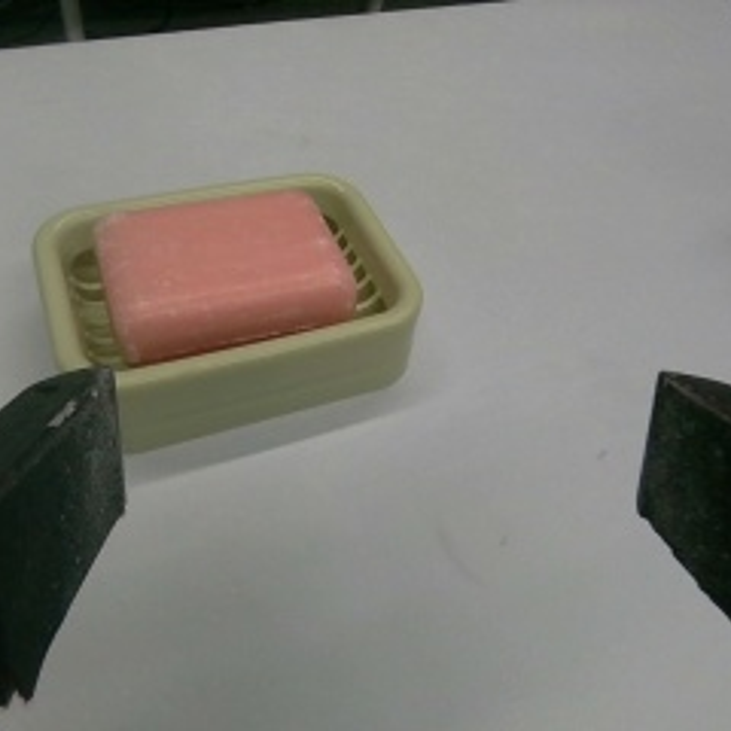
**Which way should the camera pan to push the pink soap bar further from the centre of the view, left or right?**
Right.

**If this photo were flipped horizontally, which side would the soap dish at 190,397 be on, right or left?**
Right.

